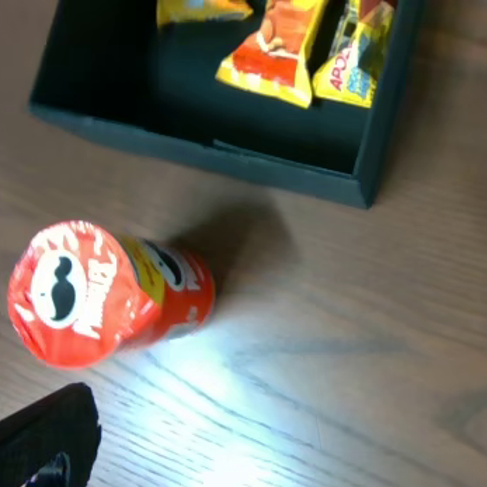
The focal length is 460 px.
Would moving the gripper 20 centimeters in its pointing direction leave it still before the yellow Apollo packet at 264,69? Reply YES or NO.
YES

Along the direction of approach, how far does the red can lie ahead of the tips? Round it. Tell me briefly.
That'd be 12 centimeters.

How far sideways must you move the gripper to be aligned with the yellow Apollo packet at 264,69? Round it. Tell me briefly.
Roughly 3 centimeters to the left.

For alignment with the red can, what lateral step should the arm take? Round it. Tell me briefly.
10 centimeters to the left or so.

